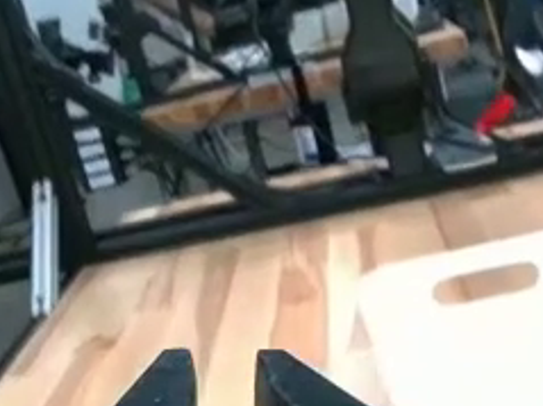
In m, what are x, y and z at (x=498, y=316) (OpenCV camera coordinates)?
(0.122, 0.063, 0.420)

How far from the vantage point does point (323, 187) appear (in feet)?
2.635

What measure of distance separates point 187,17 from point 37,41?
1573 mm

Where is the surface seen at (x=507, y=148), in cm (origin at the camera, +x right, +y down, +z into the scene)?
(22.9, -5.2, 77.5)

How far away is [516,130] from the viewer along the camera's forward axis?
81.5cm

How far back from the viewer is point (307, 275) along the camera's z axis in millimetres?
642

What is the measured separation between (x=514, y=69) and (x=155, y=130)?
3.343m

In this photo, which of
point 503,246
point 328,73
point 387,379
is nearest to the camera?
point 387,379

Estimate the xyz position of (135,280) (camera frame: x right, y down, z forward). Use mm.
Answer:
(-138, 78, 728)

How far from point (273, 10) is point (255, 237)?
3.788 ft

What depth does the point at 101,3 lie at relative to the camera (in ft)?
7.596

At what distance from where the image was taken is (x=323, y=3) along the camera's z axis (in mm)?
1849

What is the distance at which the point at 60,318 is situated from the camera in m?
0.680

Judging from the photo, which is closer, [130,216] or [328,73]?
[130,216]

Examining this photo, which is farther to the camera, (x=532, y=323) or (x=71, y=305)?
(x=71, y=305)

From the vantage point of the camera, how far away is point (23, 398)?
53.7 centimetres

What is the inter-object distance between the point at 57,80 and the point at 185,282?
0.253 metres

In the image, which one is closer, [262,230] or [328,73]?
[262,230]

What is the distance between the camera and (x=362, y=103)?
0.732 m

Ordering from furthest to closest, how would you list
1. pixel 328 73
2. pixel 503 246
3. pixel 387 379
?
pixel 328 73 → pixel 503 246 → pixel 387 379

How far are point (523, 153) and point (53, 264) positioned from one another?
0.479 meters

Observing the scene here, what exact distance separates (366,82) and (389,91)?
0.93 inches

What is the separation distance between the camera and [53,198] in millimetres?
774
